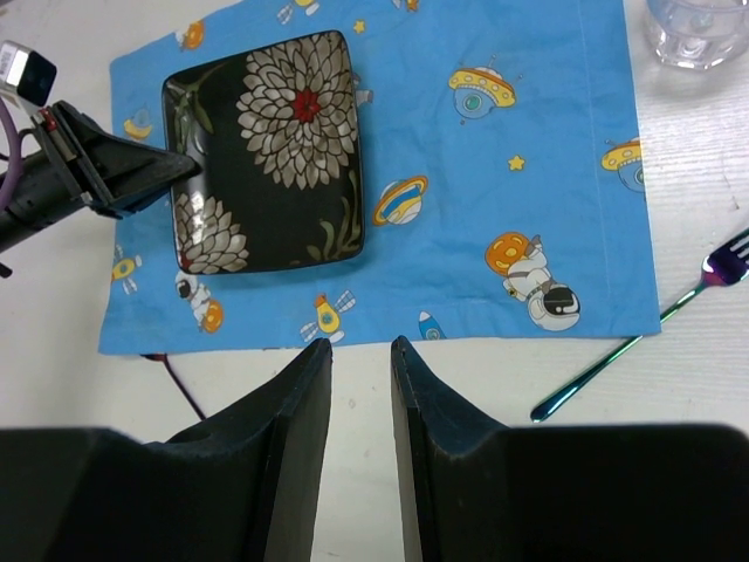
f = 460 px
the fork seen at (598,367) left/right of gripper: right
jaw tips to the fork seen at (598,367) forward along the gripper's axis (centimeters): 8
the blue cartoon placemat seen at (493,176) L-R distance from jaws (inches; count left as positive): -4
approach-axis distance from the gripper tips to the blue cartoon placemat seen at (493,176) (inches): 8
